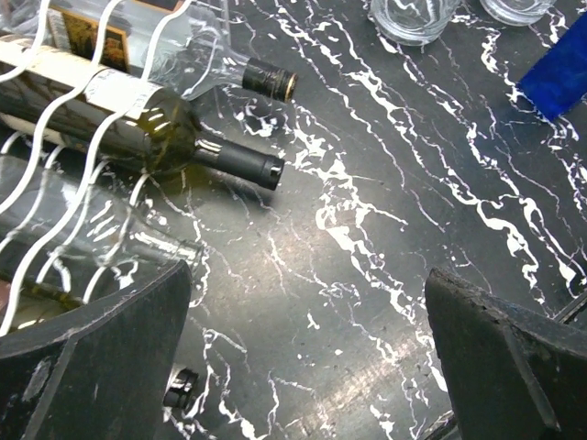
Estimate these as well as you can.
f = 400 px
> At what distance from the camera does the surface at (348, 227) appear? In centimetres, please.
38.2cm
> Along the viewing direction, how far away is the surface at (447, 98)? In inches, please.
17.3in
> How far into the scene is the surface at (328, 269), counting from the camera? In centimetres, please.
36.8cm
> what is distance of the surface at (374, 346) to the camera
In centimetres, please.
35.0cm
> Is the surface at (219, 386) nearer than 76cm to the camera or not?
Yes
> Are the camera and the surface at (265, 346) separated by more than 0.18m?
Yes
